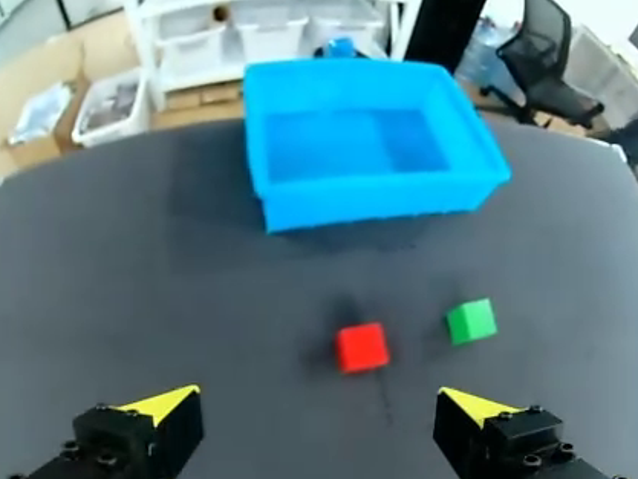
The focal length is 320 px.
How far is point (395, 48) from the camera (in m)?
1.189
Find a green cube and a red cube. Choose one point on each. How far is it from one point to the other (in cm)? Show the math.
Green cube: at (473, 319), depth ~ 24.3 cm
Red cube: at (360, 343), depth ~ 22.8 cm
Gap in the image plane ~ 9.8 cm
Depth gap = 24.3 - 22.8 = 1.5 cm
Distance = sqrt(gap in the image plane**2 + depth gap**2) = sqrt(9.8**2 + 1.5**2) = 9.9 cm
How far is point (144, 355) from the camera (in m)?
0.235
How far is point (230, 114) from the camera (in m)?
1.259
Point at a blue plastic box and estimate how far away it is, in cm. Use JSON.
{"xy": [354, 140], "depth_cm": 32.9}
